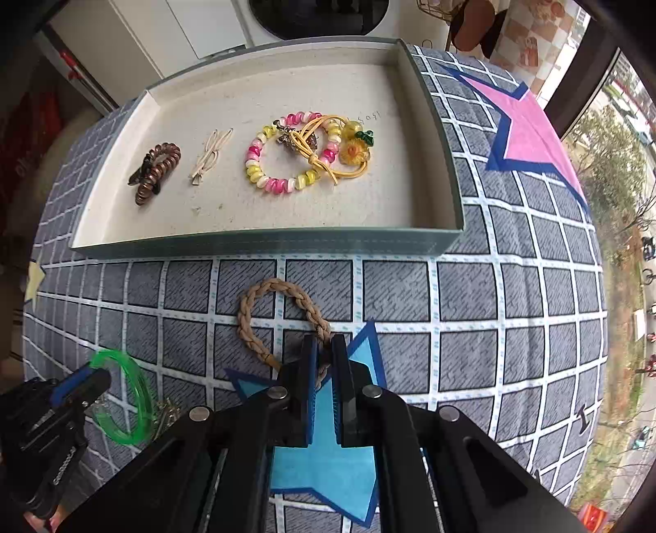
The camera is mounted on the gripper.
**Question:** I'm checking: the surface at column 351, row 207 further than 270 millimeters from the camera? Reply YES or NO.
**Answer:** NO

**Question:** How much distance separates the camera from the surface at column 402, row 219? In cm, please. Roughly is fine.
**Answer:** 14 centimeters

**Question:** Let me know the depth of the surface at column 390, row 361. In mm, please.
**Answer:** 126 millimeters

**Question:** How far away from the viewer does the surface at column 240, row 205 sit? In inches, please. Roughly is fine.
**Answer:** 6 inches

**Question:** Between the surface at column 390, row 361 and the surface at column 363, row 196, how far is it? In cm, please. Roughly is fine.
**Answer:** 10 centimeters

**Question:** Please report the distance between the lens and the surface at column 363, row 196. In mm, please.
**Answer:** 144 millimeters

